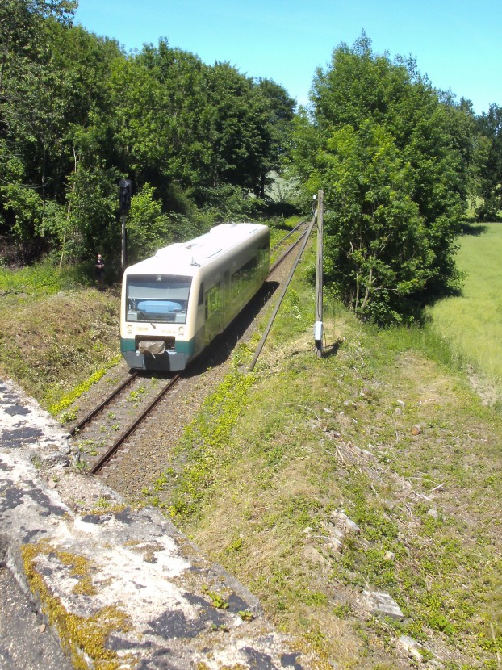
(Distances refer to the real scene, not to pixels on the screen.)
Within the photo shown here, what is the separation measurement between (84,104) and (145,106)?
3237 millimetres

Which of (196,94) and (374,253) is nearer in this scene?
(374,253)

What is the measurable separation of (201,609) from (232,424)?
321 inches

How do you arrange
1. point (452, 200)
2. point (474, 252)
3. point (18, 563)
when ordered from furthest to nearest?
point (474, 252) > point (452, 200) > point (18, 563)

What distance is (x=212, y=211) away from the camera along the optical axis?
31.0m

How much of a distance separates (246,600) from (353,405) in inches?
379

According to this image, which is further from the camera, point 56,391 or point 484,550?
point 56,391

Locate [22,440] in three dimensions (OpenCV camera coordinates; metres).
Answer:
(-1.92, 0.88, 4.90)

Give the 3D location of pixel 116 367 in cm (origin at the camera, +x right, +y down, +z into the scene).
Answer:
(-328, 79, 1415)

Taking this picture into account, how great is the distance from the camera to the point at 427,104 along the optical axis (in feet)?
85.2

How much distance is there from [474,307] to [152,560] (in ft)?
79.0

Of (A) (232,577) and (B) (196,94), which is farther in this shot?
(B) (196,94)

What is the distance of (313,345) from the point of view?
621 inches

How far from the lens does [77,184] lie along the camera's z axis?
65.5 feet

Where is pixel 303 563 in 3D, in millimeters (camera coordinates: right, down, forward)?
(607, 2612, 6785)

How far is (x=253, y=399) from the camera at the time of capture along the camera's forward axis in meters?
12.6

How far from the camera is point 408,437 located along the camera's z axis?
39.2 ft

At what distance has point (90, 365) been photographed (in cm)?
1439

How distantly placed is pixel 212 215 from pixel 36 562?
1092 inches

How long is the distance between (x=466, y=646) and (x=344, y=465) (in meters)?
3.73

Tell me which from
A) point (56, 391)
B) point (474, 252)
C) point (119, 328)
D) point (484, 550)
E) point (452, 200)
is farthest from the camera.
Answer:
point (474, 252)

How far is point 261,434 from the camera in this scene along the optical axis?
1061cm

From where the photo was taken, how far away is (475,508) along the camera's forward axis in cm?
941
